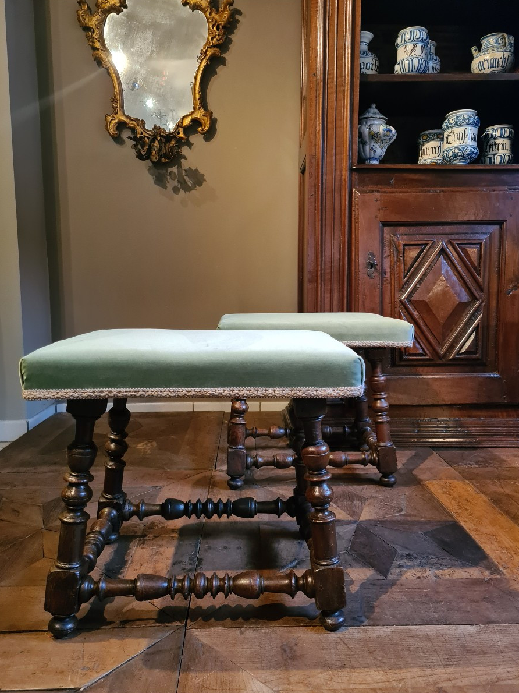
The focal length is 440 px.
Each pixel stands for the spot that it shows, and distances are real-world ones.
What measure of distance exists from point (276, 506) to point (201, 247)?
1.46 meters

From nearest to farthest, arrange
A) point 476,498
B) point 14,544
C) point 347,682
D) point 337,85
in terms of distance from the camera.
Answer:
point 347,682 < point 14,544 < point 476,498 < point 337,85

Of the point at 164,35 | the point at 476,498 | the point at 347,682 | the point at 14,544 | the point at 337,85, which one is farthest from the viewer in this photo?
the point at 164,35

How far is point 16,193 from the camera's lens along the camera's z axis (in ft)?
6.17

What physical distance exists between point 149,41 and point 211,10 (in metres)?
0.31

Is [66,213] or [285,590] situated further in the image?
[66,213]

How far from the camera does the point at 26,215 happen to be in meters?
1.96

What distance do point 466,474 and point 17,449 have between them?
1667mm

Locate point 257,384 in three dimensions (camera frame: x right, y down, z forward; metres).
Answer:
(0.00, 0.06, 0.70)

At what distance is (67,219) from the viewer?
2.13m

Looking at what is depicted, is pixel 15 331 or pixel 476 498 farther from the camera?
pixel 15 331

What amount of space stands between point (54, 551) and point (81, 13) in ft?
7.39

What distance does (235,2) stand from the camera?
2043 millimetres

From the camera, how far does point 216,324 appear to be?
2.19m

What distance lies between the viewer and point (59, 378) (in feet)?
2.24

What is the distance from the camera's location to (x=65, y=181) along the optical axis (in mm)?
2114

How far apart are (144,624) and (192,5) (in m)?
2.39

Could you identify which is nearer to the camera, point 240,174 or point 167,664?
point 167,664

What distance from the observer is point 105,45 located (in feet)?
6.62

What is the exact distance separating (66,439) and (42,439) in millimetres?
102

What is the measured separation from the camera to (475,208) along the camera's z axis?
166 centimetres

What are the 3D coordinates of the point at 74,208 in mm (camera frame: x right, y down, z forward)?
(-899, -671, 2126)

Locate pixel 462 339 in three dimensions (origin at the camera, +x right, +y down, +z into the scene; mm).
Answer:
(782, -26, 1687)
